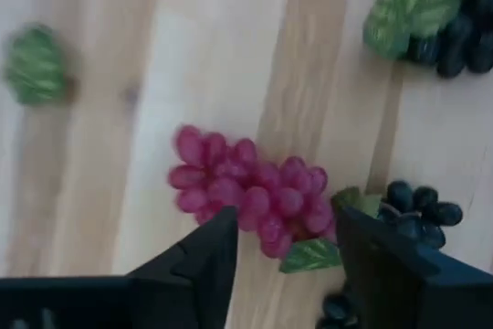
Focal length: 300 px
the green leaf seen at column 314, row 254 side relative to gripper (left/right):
Right.
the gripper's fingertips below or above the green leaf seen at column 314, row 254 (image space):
Above.
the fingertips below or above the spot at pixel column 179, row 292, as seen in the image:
Above.
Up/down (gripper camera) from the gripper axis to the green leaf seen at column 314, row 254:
Down.
